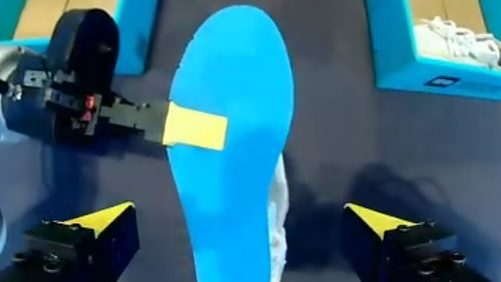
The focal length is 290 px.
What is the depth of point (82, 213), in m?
0.423
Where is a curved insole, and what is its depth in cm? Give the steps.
Pixel: (234, 75)
Endpoints: (169, 157), (276, 162)
Size in pixels = sqrt((276 - 169)^2 + (162 - 157)^2) = 107 px
Actual size: about 7.3 cm
Distance from the camera = focal length * actual size / size in pixels = 290 * 7.3 / 107 = 19.8 cm
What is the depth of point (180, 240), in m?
0.417
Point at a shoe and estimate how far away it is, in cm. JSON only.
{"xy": [443, 41], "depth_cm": 40.9}
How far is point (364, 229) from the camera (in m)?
0.092
